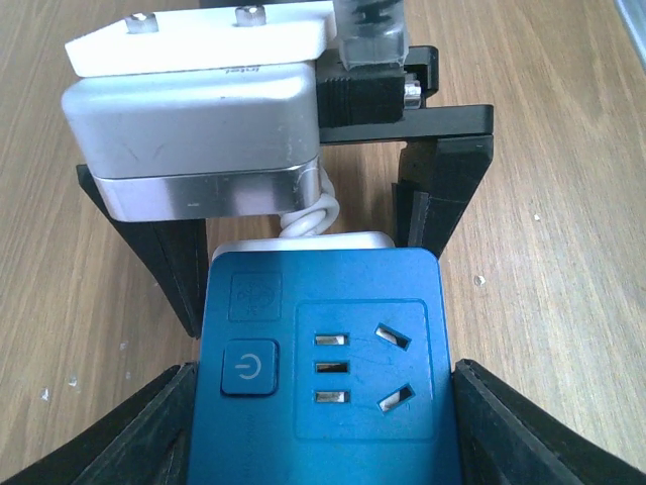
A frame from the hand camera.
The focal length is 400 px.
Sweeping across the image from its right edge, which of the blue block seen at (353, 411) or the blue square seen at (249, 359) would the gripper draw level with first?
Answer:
the blue block
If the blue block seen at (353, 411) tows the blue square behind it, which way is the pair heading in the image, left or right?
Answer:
right
